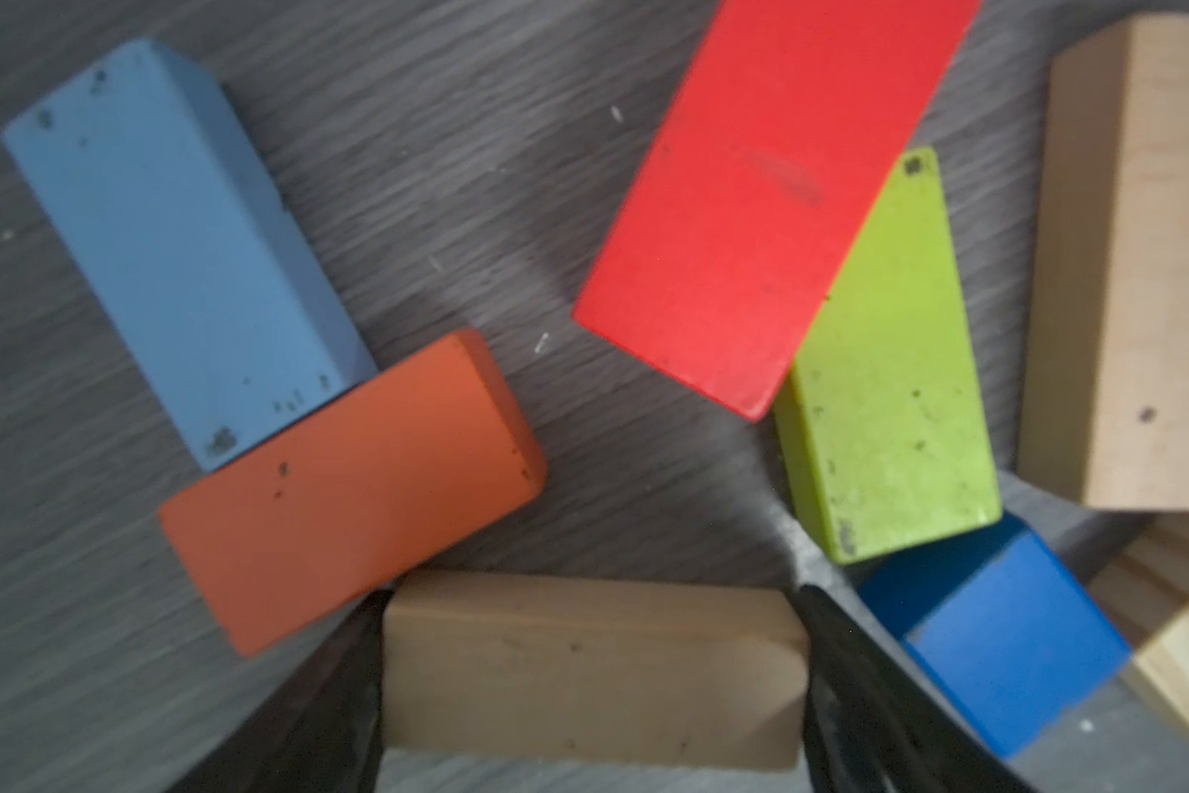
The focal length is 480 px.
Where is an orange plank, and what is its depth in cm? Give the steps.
Position in the image: (345, 491)
Edge pixels: (312, 413), (402, 574)
Size in pixels = √((402 - 312)² + (574 - 413)²) = 184 px
True size ≈ 2.9 cm
Depth = focal length · true size / size in pixels = 480 · 2.9 / 184 = 7.6 cm
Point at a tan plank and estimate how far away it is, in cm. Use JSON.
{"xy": [592, 670], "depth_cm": 8.2}
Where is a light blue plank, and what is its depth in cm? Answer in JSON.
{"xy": [183, 253], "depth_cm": 7.7}
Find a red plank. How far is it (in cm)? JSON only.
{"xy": [777, 172], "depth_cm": 6.2}
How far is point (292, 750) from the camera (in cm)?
6.2
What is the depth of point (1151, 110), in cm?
7.6
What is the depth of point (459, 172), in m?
0.090
